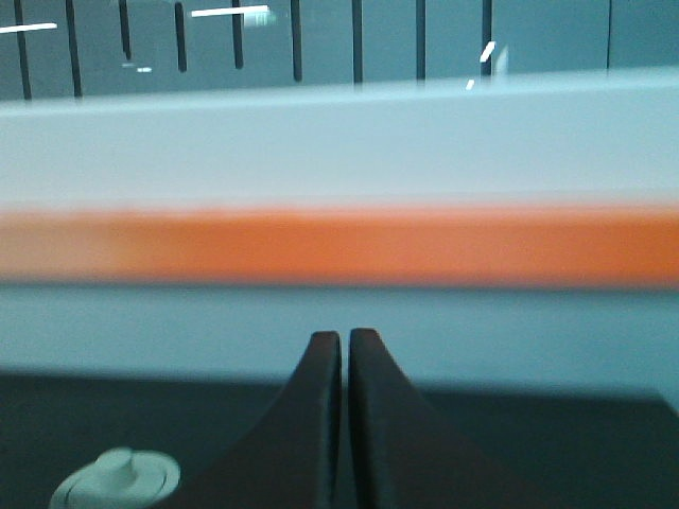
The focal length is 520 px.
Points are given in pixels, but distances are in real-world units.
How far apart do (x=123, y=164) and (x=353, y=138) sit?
234 millimetres

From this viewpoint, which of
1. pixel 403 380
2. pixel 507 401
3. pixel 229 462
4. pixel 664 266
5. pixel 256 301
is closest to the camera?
pixel 229 462

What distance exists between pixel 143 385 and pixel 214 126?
262 millimetres

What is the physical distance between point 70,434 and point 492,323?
37.2cm

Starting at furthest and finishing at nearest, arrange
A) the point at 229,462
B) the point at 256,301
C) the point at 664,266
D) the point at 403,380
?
the point at 256,301 > the point at 664,266 > the point at 403,380 > the point at 229,462

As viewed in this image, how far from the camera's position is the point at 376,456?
0.068 m

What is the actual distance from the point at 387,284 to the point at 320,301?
0.068m

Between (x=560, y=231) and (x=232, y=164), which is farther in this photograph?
(x=232, y=164)

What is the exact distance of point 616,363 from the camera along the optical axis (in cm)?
46.5

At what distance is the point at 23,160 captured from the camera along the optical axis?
1.797 feet

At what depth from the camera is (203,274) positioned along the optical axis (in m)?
0.484

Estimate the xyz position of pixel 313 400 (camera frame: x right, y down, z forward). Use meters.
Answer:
(-0.004, 0.027, 0.085)

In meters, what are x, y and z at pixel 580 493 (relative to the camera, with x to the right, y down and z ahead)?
(0.160, 0.170, 0.347)

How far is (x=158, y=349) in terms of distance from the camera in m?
0.531

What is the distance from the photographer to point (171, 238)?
48.4 cm

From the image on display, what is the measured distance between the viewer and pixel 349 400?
10.0cm

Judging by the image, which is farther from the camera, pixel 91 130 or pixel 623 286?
pixel 91 130

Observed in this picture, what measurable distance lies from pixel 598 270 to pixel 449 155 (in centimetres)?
15.9

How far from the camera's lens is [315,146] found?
1.652 ft

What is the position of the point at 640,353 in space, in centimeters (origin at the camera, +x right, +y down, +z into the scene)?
(26.5, 10.3, 46.0)

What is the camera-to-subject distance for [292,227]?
0.468m

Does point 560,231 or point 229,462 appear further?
point 560,231

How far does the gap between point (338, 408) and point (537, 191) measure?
41.9cm
